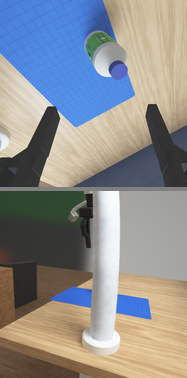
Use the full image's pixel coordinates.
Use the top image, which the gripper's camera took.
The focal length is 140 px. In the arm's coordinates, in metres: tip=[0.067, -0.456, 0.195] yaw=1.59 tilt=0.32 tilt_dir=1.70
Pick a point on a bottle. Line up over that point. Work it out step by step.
Bottle: pixel (106, 55)
Spot straight below the gripper: (71, 40)
Gap right in the picture ≈ 0.045 m
Gap up in the picture ≈ 0.000 m
Picture right, in the arm's axes = (cos(yaw), sin(yaw)) = (cos(1.59), sin(1.59)) = (-0.019, 1.000)
Picture up, in the arm's axes = (-sin(yaw), cos(yaw)) = (-1.000, -0.019)
Move = gap right · picture right + gap up · picture up = 0.045 · (-0.019, 1.000) + 0.000 · (-1.000, -0.019) = (-0.001, 0.045) m
Target = tip + move = (0.067, -0.456) + (-0.001, 0.045) = (0.066, -0.411) m
Length of the move = √((-0.001)² + 0.045²) = 0.045 m
Lined up already (within 0.02 m)? 0.045 ≥ 0.02, so no
